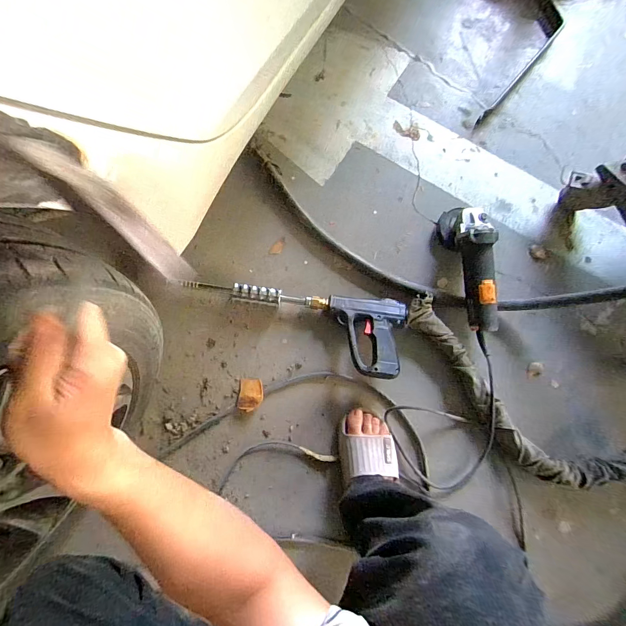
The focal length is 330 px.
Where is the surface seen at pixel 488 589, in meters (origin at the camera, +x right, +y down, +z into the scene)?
(0.120, 0.189, 0.226)

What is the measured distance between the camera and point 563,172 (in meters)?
0.633

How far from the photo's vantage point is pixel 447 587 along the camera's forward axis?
228mm

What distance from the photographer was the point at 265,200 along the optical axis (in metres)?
0.727

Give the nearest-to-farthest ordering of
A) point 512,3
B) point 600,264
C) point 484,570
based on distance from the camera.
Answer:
point 484,570
point 600,264
point 512,3

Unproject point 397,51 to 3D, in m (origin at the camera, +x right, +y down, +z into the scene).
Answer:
(0.194, -0.603, 0.762)

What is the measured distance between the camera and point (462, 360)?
0.649m

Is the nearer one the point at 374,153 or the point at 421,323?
the point at 421,323

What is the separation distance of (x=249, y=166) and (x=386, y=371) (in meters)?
0.517

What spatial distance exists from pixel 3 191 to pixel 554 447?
88.0cm

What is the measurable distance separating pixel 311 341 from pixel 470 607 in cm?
50.3

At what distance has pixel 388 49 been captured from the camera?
0.766 metres

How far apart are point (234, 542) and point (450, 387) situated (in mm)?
517

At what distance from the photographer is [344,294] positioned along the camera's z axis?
0.703 m

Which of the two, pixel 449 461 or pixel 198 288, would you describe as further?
pixel 198 288

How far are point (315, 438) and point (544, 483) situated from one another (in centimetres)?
41.9

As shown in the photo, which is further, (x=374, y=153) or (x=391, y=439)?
(x=374, y=153)

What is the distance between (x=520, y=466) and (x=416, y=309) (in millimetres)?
341

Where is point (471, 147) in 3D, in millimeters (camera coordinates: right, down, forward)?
(348, -362, 726)

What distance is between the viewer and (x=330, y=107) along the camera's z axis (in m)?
0.759

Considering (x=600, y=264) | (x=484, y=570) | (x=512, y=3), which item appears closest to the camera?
(x=484, y=570)

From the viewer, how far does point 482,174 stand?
2.359 feet

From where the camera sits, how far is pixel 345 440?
61.9 cm
